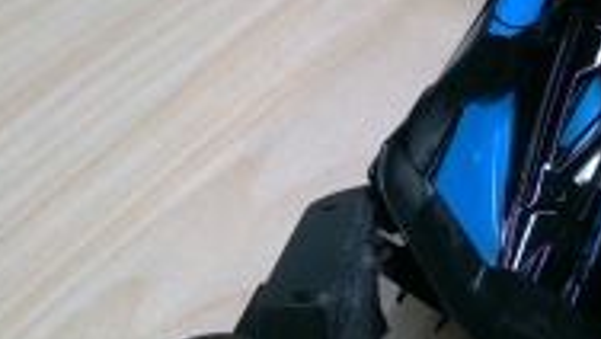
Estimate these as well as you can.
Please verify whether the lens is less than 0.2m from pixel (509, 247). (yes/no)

Yes

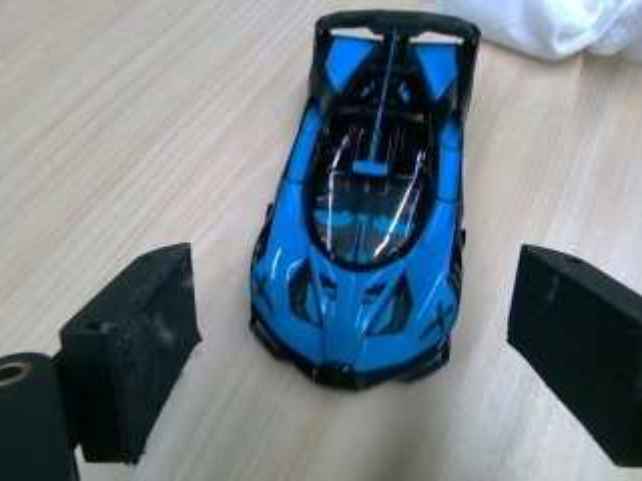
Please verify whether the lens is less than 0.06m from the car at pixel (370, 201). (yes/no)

No

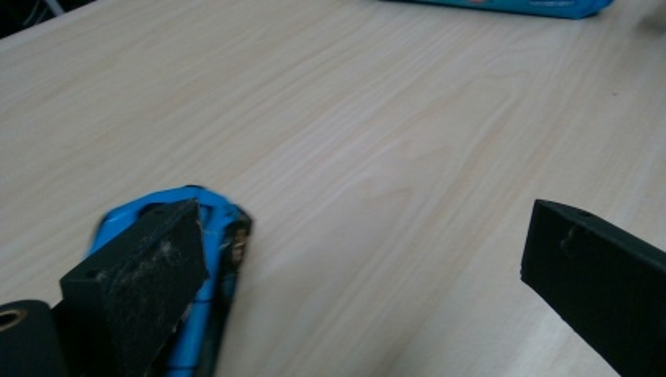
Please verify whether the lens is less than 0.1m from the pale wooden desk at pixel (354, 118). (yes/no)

No

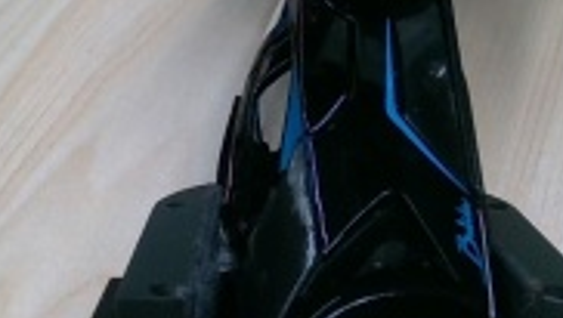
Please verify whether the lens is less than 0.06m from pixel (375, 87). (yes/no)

No

